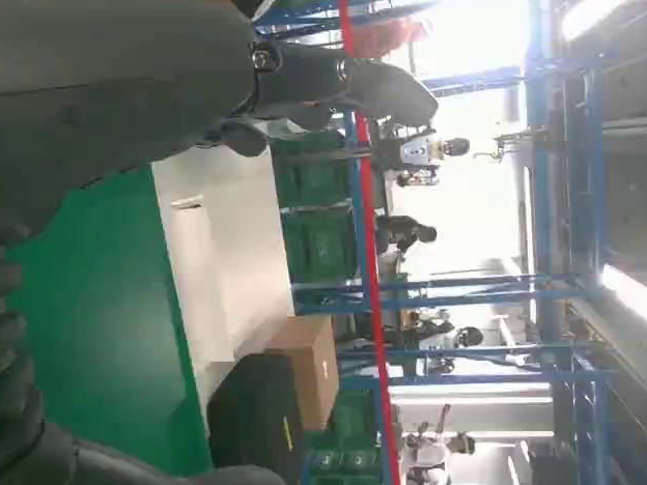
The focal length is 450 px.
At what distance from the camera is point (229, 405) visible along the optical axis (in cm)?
69.8

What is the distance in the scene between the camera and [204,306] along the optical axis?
0.72 meters

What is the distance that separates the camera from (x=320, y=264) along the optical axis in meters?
2.26

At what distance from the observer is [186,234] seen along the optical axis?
0.71m

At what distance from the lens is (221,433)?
2.280 ft

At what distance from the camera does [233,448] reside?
689 millimetres

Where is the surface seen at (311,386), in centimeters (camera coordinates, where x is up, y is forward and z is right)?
(-30.4, 94.0, -2.5)

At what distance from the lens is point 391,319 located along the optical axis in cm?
333.6

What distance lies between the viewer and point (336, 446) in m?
2.44

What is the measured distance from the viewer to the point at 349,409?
2.43 metres
